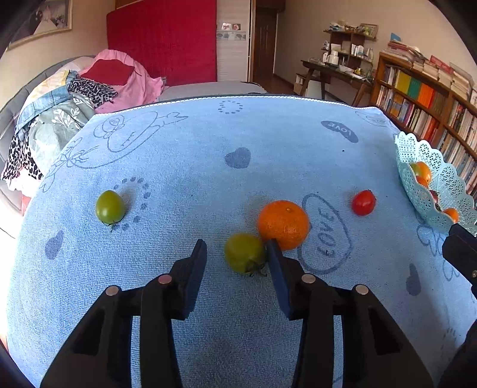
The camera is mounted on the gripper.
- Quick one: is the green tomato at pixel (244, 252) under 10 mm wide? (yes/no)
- no
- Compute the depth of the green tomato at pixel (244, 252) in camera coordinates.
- approx. 0.115 m
